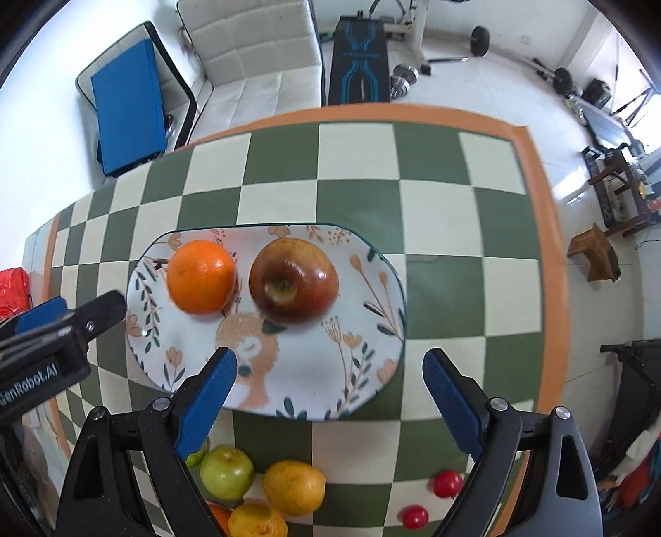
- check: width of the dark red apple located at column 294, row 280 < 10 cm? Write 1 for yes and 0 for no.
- 1
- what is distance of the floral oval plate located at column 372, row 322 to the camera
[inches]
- About 8.1 in.
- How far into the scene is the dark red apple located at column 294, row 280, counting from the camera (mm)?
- About 163 mm.
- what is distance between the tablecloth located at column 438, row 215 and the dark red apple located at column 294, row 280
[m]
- About 0.156 m.
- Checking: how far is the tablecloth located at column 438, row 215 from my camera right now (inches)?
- About 8.9 in.
